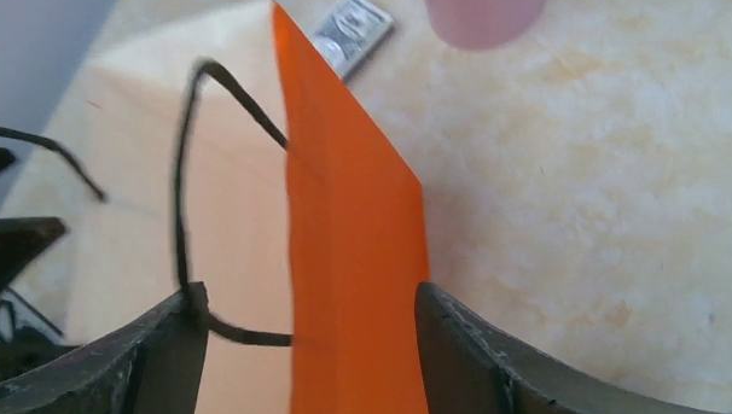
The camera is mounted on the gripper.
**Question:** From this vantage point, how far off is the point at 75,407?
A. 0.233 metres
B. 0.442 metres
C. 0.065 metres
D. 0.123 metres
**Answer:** C.

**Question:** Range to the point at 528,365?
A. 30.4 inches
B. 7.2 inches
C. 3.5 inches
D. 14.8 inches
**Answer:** C.

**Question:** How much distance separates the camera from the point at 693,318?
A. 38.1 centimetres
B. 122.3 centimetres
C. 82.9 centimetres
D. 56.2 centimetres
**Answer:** A.

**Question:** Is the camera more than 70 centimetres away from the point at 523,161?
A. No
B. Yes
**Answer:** A.

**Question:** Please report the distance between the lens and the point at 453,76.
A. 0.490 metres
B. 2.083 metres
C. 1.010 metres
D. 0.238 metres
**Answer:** A.

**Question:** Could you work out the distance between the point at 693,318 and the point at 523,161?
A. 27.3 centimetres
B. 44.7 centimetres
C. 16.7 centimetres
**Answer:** C.

